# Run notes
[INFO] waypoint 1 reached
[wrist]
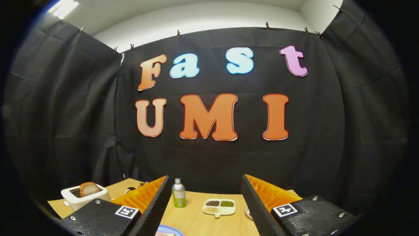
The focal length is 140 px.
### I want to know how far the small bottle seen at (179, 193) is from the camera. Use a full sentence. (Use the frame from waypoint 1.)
The distance from the camera to the small bottle seen at (179, 193) is 56 centimeters.

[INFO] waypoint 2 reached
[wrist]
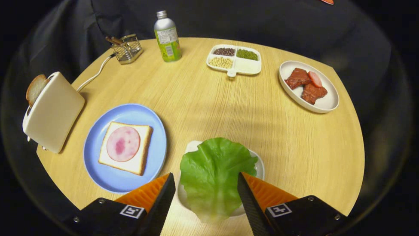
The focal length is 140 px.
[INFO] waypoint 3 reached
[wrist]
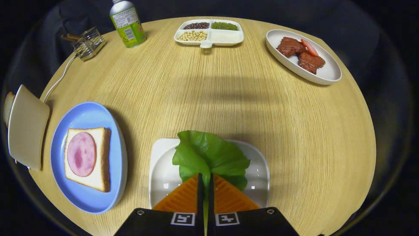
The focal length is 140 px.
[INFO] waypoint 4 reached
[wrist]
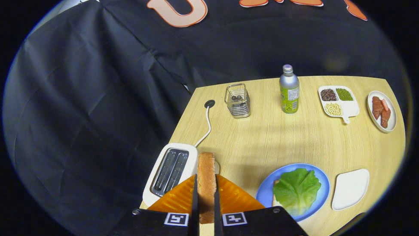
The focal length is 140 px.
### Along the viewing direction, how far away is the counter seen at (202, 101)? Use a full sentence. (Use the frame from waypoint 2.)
Looking through the camera, the counter seen at (202, 101) is about 31 centimeters away.

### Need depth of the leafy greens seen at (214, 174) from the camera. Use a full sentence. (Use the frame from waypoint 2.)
The depth of the leafy greens seen at (214, 174) is 14 centimeters.

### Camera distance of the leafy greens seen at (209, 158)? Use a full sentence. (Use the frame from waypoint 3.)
From the lens, the leafy greens seen at (209, 158) are about 14 centimeters away.

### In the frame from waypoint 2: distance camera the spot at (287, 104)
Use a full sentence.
From where the picture was taken, the spot at (287, 104) is about 30 centimeters away.

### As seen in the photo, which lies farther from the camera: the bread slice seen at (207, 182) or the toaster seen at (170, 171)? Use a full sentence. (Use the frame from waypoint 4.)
Comparing the bread slice seen at (207, 182) with the toaster seen at (170, 171), the object at greater depth is the toaster.

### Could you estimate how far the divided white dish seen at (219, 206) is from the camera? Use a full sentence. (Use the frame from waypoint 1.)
Judging by eye, the divided white dish seen at (219, 206) is 55 centimeters from the camera.

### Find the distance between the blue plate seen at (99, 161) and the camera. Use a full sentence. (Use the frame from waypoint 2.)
The camera is separated from the blue plate seen at (99, 161) by 20 centimeters.

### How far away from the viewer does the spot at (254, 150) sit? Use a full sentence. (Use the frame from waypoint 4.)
The camera sees the spot at (254, 150) at a depth of 43 centimeters.

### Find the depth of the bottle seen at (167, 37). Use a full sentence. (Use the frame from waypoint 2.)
The distance between the camera and the bottle seen at (167, 37) comes out to 32 centimeters.

